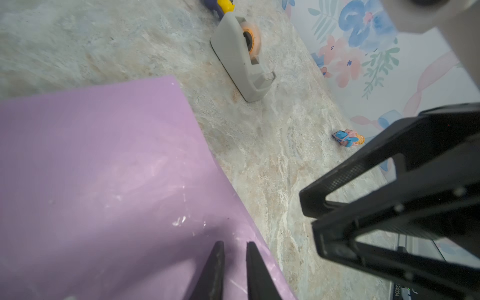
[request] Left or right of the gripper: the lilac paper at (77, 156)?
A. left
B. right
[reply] A.
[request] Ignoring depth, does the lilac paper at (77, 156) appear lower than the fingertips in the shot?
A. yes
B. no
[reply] B.
